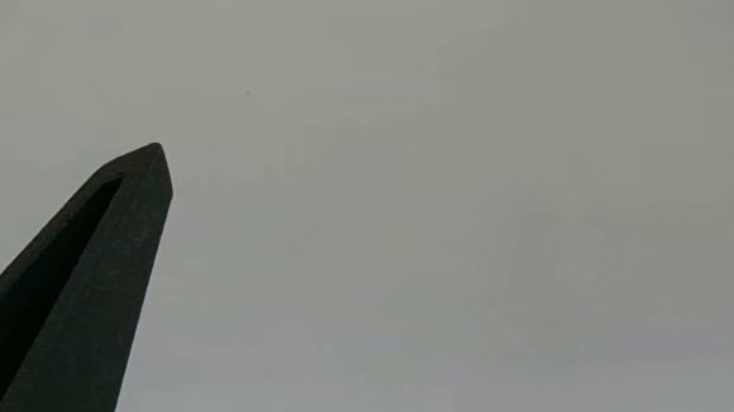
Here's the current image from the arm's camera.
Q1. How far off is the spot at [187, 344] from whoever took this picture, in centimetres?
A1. 38.5 cm.

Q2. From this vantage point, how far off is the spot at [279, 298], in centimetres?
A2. Approximately 40.7 cm.

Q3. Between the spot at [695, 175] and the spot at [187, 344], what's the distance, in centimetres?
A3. Roughly 31.1 cm in a straight line.

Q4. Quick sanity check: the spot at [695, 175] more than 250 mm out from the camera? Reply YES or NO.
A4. YES

